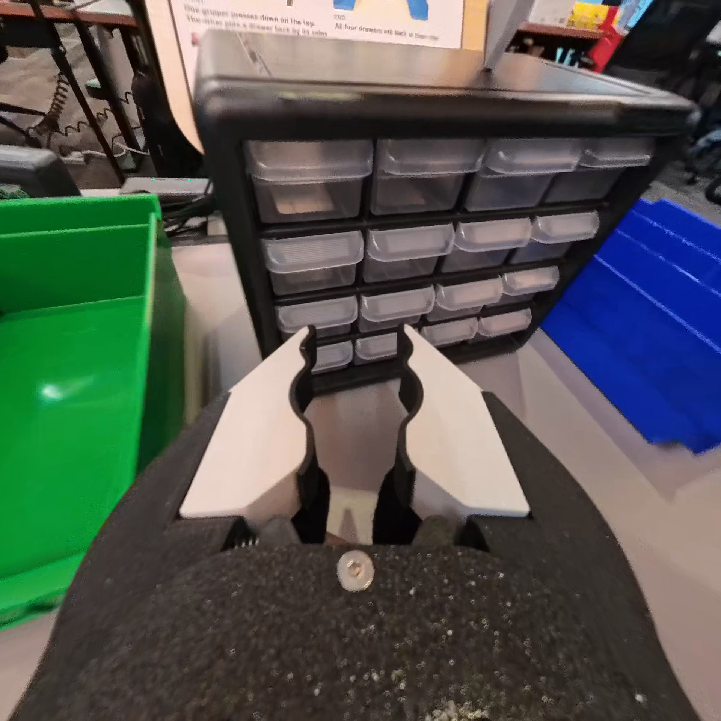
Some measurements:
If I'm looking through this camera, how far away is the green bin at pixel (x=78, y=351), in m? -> 0.285 m
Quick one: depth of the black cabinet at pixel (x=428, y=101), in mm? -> 125 mm
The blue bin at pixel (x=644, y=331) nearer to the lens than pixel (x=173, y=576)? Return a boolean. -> False
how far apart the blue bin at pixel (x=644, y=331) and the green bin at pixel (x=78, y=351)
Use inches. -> 20.0 in
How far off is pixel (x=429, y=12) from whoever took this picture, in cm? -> 31.0 cm
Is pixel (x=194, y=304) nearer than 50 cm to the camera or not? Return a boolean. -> True
